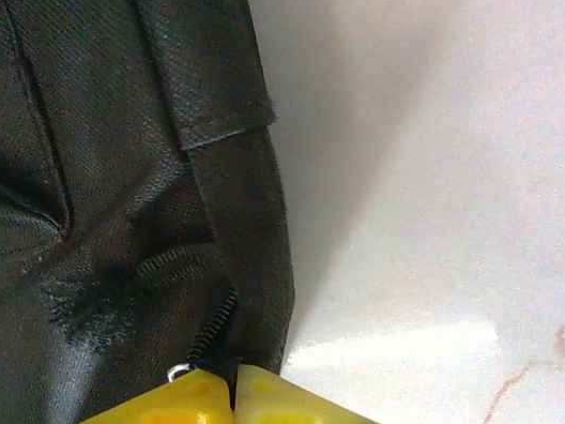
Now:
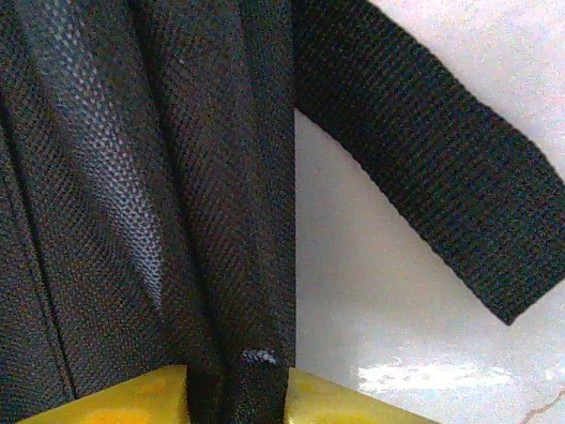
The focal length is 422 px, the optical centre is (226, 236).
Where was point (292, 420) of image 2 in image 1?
on the gripper
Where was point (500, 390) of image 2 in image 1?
[485, 369]
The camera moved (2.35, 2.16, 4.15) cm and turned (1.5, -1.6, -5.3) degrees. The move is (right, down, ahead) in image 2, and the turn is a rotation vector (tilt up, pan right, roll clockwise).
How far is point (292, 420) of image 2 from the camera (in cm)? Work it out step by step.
In image 1: it moves with the camera, so can't triangulate
Estimated depth ≈ 6.8 cm
